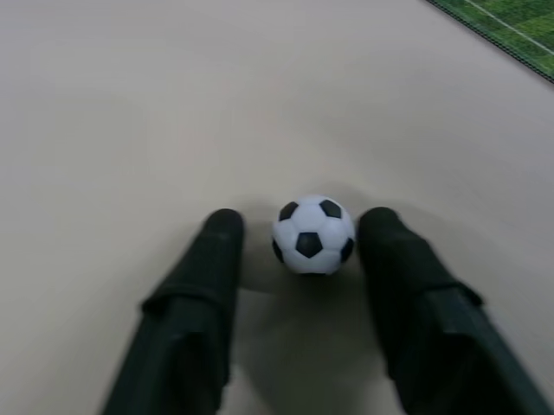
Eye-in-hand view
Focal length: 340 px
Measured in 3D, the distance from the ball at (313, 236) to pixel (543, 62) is 16.0 cm.
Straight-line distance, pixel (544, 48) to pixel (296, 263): 17.7 cm.
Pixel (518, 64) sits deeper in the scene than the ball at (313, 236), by 7.4 cm.
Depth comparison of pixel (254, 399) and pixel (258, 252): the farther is pixel (258, 252).
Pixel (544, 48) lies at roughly 16.8 cm from the camera.
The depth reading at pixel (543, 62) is 16.2 cm.
